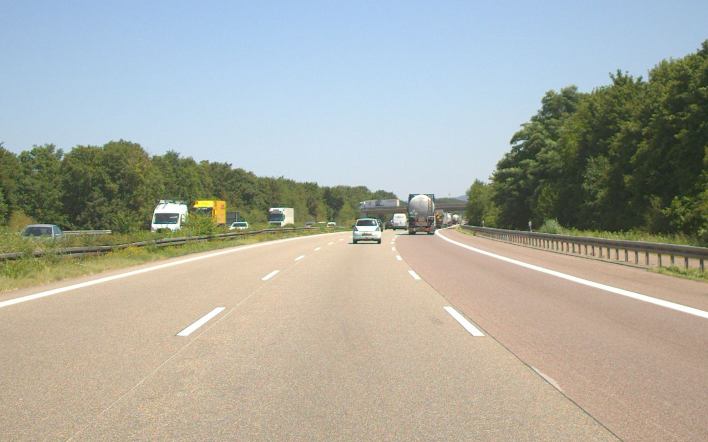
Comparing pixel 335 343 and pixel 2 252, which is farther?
pixel 2 252

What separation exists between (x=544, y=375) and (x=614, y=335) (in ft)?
18.2

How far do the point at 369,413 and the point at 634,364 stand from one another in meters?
4.90

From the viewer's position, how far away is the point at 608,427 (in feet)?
37.1

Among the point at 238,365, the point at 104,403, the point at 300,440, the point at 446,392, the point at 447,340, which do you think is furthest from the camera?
the point at 447,340

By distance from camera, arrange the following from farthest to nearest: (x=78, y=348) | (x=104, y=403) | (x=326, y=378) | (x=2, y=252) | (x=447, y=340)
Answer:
(x=2, y=252), (x=447, y=340), (x=78, y=348), (x=326, y=378), (x=104, y=403)

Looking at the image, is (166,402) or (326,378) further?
(326,378)

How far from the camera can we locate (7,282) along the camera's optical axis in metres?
32.5

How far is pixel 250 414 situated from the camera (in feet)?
39.3

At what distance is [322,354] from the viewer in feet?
56.4

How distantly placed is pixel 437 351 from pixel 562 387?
372 cm

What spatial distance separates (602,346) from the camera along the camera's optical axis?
1823 centimetres

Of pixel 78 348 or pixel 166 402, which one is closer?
pixel 166 402

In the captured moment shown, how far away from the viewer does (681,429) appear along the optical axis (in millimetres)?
11239

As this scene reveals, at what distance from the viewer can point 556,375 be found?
14935 mm

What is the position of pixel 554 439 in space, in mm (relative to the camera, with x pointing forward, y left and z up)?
(10673, -1372, -1486)

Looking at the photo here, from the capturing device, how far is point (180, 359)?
1650cm

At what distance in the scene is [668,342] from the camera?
19.0m

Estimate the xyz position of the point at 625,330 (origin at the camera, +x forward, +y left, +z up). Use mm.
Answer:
(21026, -3663, -1465)

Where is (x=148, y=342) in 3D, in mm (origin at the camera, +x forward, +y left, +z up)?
(18659, 2458, -1447)

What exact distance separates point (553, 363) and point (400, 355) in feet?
6.04

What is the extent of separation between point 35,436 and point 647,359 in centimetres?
803

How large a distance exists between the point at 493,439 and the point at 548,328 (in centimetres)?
1066
